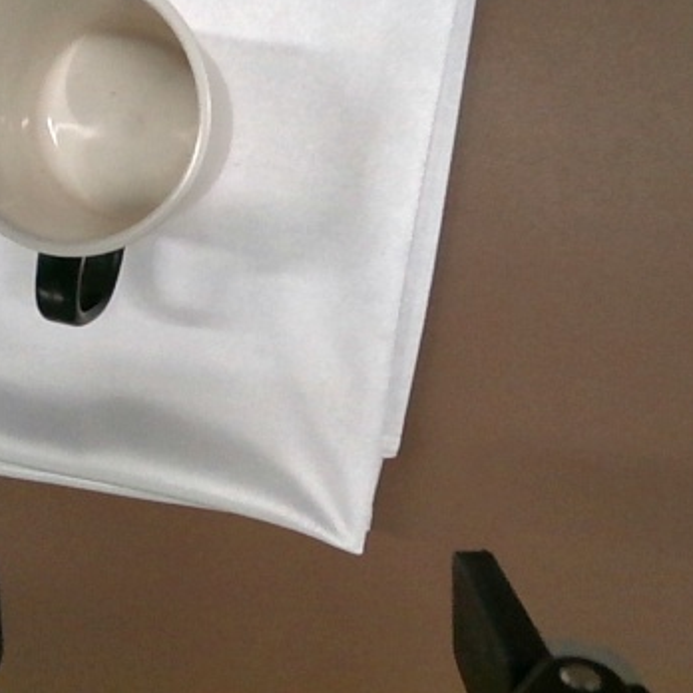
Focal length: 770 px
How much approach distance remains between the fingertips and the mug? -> approx. 0.186 m
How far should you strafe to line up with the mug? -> left by 0.077 m
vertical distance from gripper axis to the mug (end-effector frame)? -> up by 0.118 m
